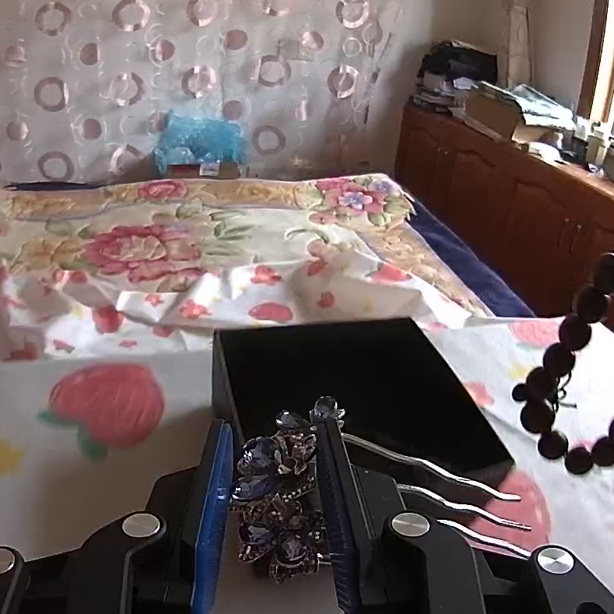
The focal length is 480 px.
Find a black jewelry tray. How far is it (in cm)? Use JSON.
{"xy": [399, 394], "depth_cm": 29.5}
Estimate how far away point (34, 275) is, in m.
0.873
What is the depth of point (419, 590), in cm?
6.4
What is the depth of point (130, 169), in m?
1.938
